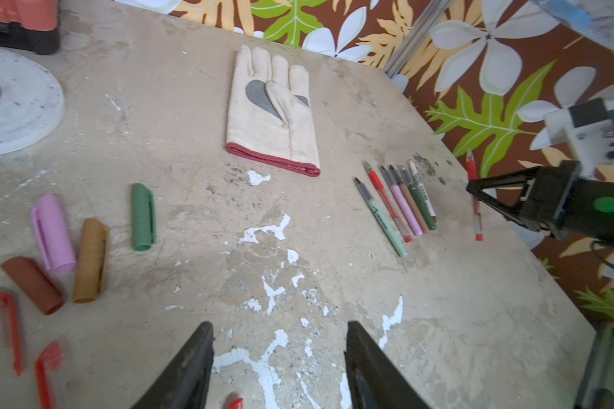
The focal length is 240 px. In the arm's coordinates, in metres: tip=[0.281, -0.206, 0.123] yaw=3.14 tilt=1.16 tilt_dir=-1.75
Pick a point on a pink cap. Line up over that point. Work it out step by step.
Pink cap: pixel (50, 228)
Spot straight below the gripper: (221, 366)
Gap right in the picture ≈ -0.134 m
Gap up in the picture ≈ 0.073 m
Picture right, in the arm's axes = (cos(yaw), sin(yaw)) = (cos(3.14), sin(3.14)) = (-1.000, 0.002)
Picture up, in the arm's axes = (-sin(yaw), cos(yaw)) = (-0.002, -1.000)
Move = gap right · picture right + gap up · picture up = -0.134 · (-1.000, 0.002) + 0.073 · (-0.002, -1.000) = (0.134, -0.073) m
Target = tip + move = (0.281, -0.206) + (0.134, -0.073) = (0.415, -0.279) m
Distance to move = √(0.134² + (-0.073)²) = 0.153 m
Lined up already (within 0.02 m)? 0.153 ≥ 0.02, so no
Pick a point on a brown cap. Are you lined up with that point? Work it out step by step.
Brown cap: pixel (22, 269)
Spot straight below the gripper: (221, 366)
Gap right in the picture ≈ -0.136 m
Gap up in the picture ≈ 0.045 m
Picture right, in the arm's axes = (cos(yaw), sin(yaw)) = (cos(3.14), sin(3.14)) = (-1.000, 0.002)
Picture up, in the arm's axes = (-sin(yaw), cos(yaw)) = (-0.002, -1.000)
Move = gap right · picture right + gap up · picture up = -0.136 · (-1.000, 0.002) + 0.045 · (-0.002, -1.000) = (0.136, -0.045) m
Target = tip + move = (0.281, -0.206) + (0.136, -0.045) = (0.417, -0.251) m
Distance to move = √(0.136² + (-0.045)²) = 0.143 m
Lined up (within 0.02 m)? 0.143 ≥ 0.02, so no
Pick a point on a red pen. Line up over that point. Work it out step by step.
Red pen: pixel (369, 170)
Spot straight below the gripper: (221, 366)
Gap right in the picture ≈ 0.202 m
Gap up in the picture ≈ 0.252 m
Picture right, in the arm's axes = (cos(yaw), sin(yaw)) = (cos(3.14), sin(3.14)) = (-1.000, 0.002)
Picture up, in the arm's axes = (-sin(yaw), cos(yaw)) = (-0.002, -1.000)
Move = gap right · picture right + gap up · picture up = 0.202 · (-1.000, 0.002) + 0.252 · (-0.002, -1.000) = (-0.203, -0.252) m
Target = tip + move = (0.281, -0.206) + (-0.203, -0.252) = (0.078, -0.458) m
Distance to move = √((-0.203)² + (-0.252)²) = 0.324 m
Lined up already (within 0.02 m)? 0.324 ≥ 0.02, so no
